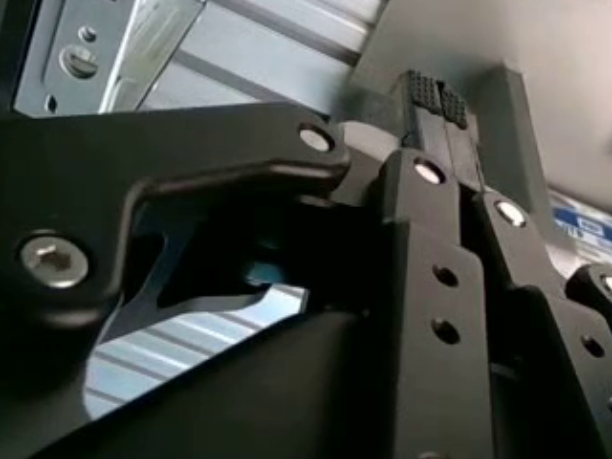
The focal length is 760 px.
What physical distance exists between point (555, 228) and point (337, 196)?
174 millimetres

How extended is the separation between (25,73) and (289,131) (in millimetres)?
123

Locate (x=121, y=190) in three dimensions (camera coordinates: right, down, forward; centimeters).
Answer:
(-2.0, -0.5, 8.7)

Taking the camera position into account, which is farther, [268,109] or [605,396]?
[268,109]

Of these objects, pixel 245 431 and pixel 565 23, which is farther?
pixel 565 23

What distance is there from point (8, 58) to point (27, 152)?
136 millimetres

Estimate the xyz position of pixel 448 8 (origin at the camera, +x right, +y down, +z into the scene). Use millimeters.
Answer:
(68, -105, 349)

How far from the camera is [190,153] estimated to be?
98mm

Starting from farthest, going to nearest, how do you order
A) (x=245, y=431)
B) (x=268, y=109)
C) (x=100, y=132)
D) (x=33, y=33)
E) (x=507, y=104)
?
(x=507, y=104)
(x=33, y=33)
(x=268, y=109)
(x=100, y=132)
(x=245, y=431)

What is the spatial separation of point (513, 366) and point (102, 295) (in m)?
0.056

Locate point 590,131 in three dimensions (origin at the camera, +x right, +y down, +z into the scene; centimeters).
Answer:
(14.7, -5.1, 37.7)

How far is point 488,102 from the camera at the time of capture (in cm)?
35.7

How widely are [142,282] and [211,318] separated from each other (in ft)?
1.343

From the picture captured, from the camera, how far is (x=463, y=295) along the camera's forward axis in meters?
0.094

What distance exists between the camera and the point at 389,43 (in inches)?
14.33

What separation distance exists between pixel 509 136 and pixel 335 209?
223 mm

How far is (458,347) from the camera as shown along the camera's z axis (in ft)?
0.276

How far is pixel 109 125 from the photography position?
96mm

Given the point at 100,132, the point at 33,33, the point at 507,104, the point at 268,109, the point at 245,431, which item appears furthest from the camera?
the point at 507,104

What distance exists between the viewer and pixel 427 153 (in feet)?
0.447

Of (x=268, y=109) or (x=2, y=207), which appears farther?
(x=268, y=109)

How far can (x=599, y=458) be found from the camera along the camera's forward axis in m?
0.077

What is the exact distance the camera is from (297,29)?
37.2 cm
